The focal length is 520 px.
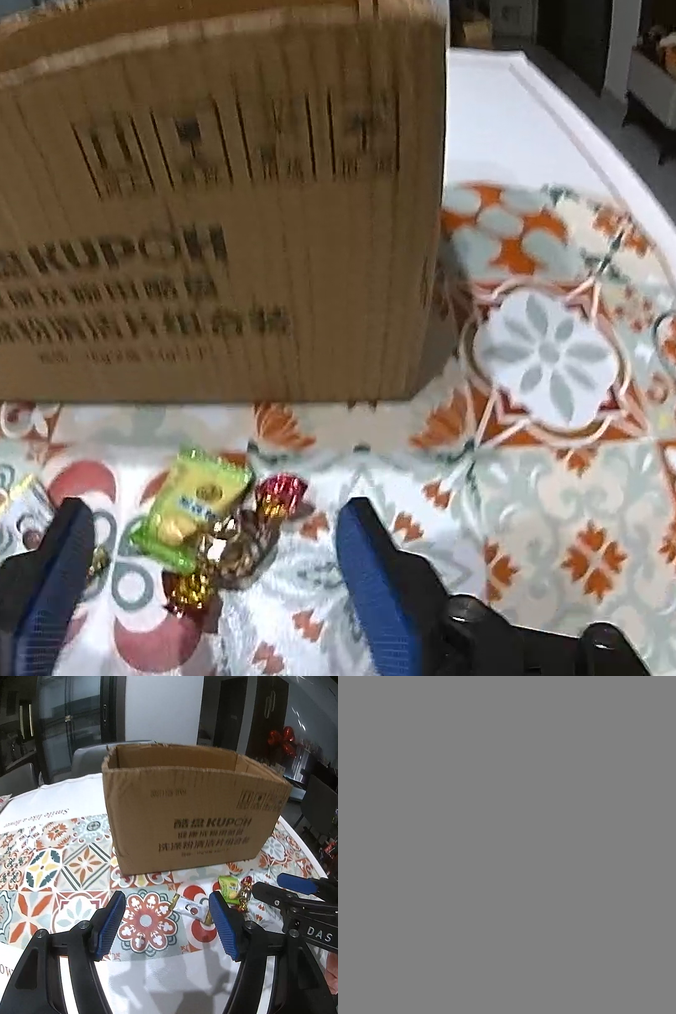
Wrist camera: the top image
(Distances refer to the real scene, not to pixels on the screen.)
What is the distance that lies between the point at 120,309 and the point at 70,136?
67 millimetres

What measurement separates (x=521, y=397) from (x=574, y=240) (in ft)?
0.419

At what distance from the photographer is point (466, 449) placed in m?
0.202

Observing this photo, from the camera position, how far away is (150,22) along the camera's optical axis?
0.688 ft

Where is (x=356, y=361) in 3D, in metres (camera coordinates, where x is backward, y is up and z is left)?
(-0.191, -0.009, -0.007)

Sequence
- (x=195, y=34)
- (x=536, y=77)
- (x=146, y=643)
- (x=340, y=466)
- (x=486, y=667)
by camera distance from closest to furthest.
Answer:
(x=486, y=667) < (x=195, y=34) < (x=146, y=643) < (x=340, y=466) < (x=536, y=77)

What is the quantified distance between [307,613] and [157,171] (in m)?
0.147

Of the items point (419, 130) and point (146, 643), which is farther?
point (146, 643)

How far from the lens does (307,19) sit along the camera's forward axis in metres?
0.099

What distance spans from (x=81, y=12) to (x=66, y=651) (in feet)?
0.947

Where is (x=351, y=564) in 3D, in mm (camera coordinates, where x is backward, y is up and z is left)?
(-111, -51, -5)

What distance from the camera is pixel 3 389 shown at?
0.202 m

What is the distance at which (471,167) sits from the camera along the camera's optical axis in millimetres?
342

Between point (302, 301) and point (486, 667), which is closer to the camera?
point (486, 667)

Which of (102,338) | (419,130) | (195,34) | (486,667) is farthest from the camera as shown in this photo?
(102,338)

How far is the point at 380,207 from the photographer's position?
5.44 inches

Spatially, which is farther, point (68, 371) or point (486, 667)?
point (68, 371)

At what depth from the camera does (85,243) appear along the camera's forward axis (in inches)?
5.54

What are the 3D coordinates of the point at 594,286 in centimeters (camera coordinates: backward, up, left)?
(-26.3, 3.0, -14.5)

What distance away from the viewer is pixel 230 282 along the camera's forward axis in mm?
158

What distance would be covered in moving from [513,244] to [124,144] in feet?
0.753

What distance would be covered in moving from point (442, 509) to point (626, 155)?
2.213 meters

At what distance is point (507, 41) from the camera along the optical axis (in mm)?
2827
